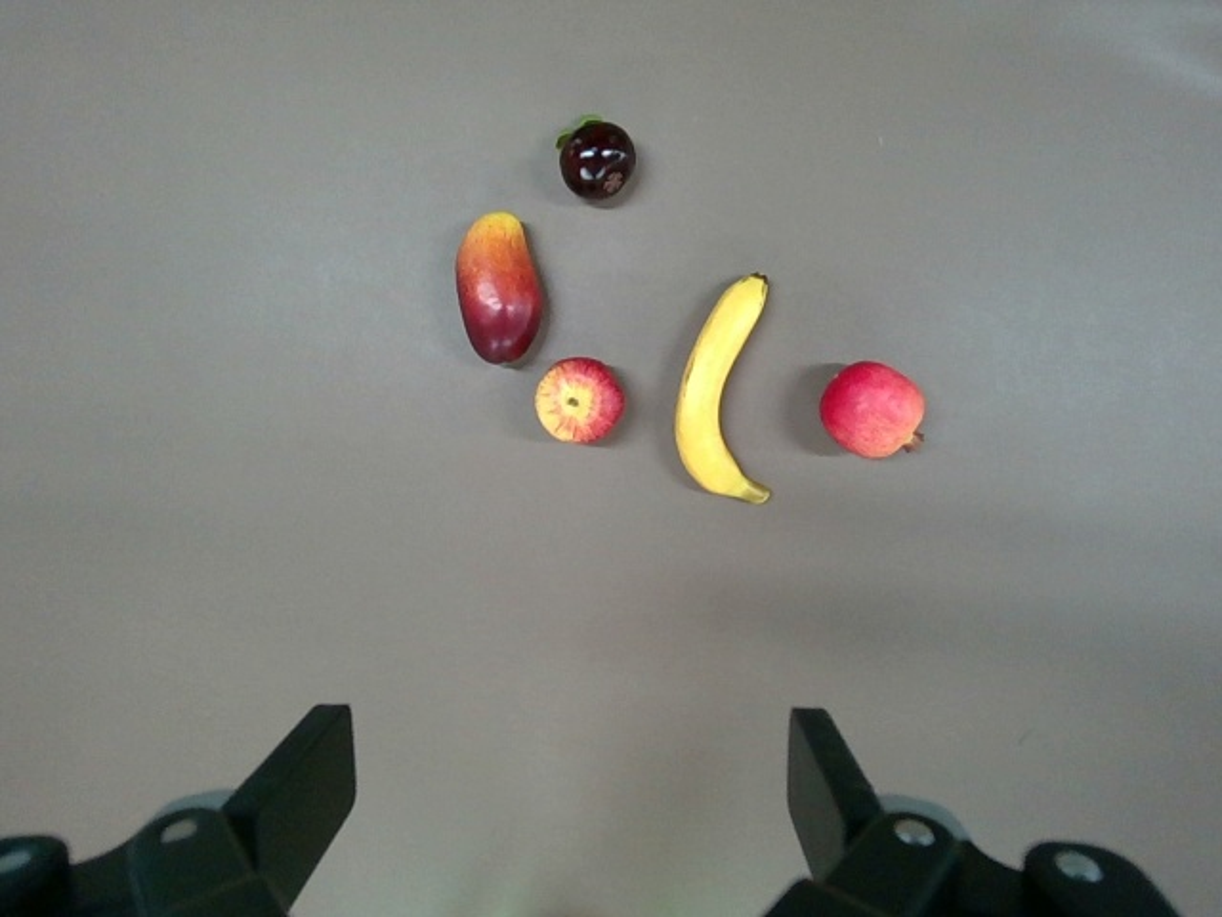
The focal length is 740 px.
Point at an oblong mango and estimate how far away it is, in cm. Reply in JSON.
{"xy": [499, 289], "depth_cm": 58.8}
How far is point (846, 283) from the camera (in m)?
0.62
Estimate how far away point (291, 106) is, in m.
0.63
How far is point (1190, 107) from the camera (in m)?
0.59
